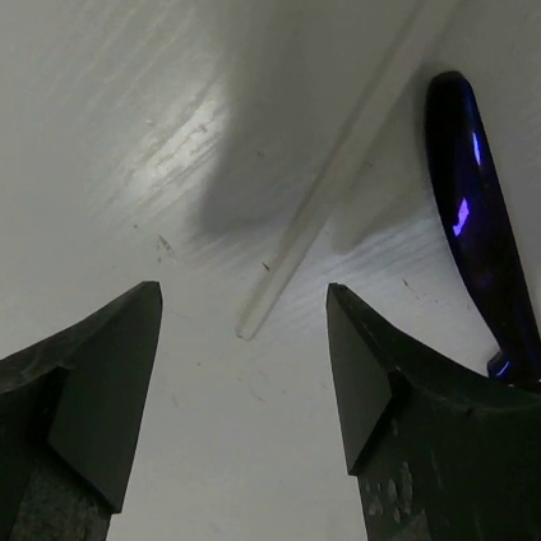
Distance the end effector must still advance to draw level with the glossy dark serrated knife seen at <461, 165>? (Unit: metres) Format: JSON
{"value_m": 0.015}
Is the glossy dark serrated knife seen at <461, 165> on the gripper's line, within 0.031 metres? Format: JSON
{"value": false}
